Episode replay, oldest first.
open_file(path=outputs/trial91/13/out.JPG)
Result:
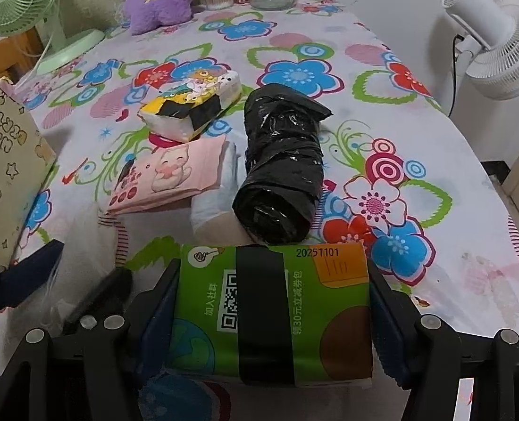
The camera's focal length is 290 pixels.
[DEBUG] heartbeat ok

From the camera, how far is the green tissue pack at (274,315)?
3.7 inches.
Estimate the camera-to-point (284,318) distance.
3.6 inches.
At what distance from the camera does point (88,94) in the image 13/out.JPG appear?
11.8 inches.
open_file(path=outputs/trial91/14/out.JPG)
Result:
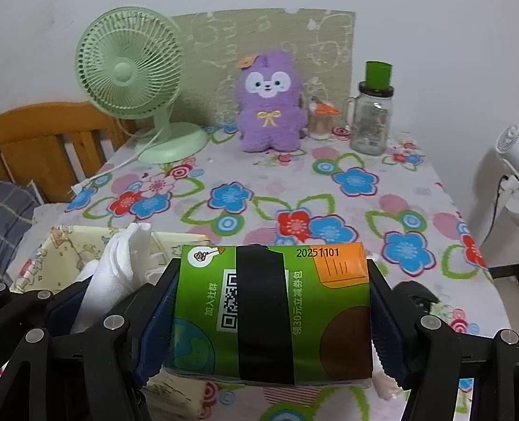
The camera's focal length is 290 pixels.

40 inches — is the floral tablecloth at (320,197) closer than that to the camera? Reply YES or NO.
YES.
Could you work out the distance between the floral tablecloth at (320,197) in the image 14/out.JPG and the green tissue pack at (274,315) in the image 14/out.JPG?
15.2 inches.
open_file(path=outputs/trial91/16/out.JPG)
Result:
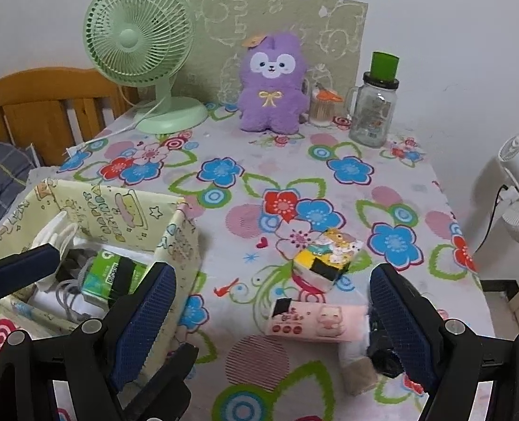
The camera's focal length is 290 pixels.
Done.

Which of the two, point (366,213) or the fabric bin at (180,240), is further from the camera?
Point (366,213).
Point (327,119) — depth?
23.7 inches.
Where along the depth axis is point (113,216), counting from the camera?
11.3 inches.
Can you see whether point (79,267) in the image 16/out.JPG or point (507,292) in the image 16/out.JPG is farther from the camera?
Point (507,292) in the image 16/out.JPG.
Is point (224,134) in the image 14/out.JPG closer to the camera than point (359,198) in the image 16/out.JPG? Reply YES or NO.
NO.
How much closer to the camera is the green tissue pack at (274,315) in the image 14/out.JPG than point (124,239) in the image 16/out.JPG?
8.3 inches.
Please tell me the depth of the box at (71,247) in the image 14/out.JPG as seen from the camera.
11.8 inches.
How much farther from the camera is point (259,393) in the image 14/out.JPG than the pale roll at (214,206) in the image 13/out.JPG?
3.6 inches.
